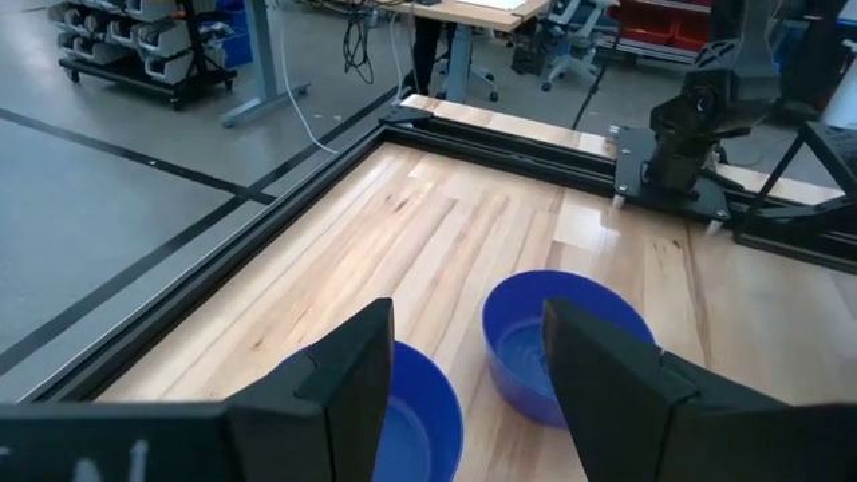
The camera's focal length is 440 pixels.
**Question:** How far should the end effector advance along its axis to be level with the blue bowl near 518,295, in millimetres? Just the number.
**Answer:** 211

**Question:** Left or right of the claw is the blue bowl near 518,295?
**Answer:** right

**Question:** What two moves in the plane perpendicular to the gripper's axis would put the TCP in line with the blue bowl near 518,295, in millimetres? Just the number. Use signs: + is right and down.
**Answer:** (57, 97)

